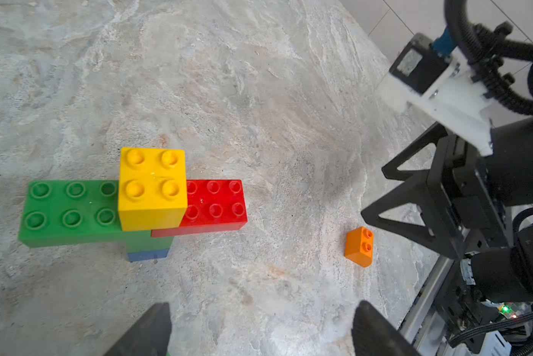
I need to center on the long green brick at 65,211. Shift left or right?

left

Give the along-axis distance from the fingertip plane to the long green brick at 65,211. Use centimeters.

5.0

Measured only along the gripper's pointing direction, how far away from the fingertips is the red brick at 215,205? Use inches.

3.0

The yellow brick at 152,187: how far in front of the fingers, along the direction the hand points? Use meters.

0.043

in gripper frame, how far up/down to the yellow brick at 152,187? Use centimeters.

2.4 up

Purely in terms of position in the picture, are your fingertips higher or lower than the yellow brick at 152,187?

lower

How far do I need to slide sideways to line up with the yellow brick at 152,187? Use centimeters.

5.2 to the left

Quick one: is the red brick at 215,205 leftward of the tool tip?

yep

